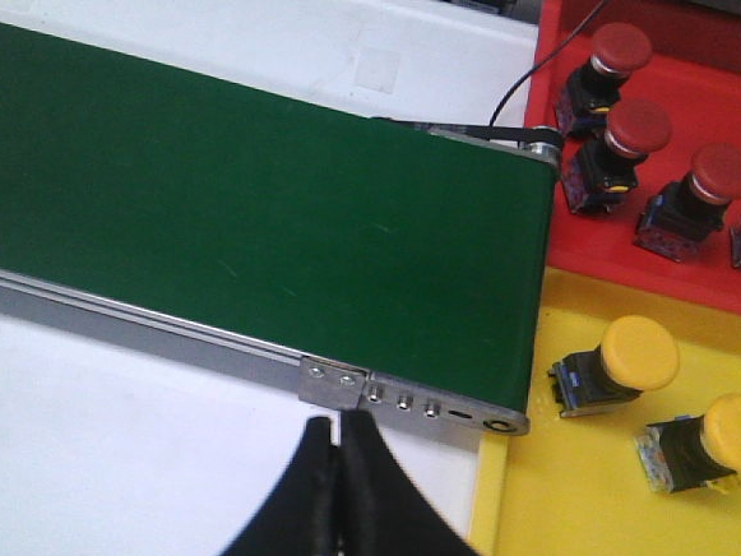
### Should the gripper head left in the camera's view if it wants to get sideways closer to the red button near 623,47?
no

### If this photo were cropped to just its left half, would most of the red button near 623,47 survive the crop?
no

